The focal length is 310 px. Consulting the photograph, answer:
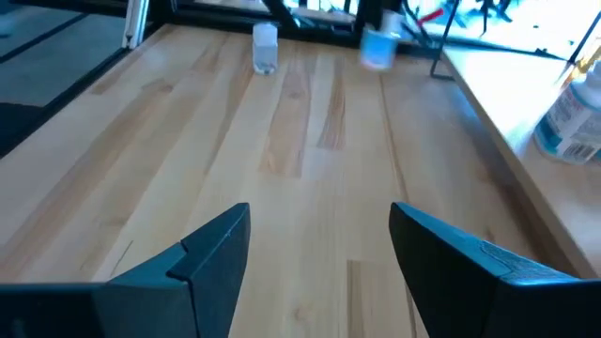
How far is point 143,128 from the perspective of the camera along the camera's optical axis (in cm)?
32.8

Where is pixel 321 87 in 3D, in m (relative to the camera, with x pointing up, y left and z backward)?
(0.113, -0.029, -0.424)

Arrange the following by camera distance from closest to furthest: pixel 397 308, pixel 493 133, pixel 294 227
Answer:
pixel 397 308
pixel 294 227
pixel 493 133

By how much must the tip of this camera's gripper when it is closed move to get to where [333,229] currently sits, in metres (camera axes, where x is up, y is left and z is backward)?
(-0.031, -0.017, -0.147)

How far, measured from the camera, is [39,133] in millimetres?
305

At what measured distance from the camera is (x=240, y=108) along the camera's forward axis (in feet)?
1.21

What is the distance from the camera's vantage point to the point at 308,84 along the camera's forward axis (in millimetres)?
429

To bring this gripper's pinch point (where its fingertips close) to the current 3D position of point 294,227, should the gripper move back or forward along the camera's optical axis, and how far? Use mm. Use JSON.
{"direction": "forward", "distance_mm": 145}

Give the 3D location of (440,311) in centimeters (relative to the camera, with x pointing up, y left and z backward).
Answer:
(-3.6, -3.5, -7.7)

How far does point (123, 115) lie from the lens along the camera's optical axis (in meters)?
0.34

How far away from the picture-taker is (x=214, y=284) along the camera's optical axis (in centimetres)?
7.2

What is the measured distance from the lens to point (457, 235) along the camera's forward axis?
3.11 inches

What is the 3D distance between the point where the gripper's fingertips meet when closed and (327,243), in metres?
0.14

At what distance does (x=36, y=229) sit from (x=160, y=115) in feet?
0.53

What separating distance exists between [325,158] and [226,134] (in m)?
0.11

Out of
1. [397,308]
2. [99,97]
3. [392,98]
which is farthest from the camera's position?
[392,98]

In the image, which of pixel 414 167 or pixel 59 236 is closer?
pixel 59 236

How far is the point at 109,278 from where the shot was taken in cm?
20.9

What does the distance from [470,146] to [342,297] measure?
0.25 metres

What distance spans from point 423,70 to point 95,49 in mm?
497

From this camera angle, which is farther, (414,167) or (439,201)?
(414,167)

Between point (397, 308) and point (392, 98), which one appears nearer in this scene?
point (397, 308)

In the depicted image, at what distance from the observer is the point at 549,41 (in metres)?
0.58

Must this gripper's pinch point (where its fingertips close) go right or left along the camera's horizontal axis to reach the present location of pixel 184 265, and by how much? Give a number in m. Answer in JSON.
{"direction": "left", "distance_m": 0.035}

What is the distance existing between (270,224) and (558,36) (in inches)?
28.34

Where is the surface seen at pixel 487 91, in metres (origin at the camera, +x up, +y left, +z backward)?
(0.092, -0.221, -0.361)

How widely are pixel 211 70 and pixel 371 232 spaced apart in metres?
0.32
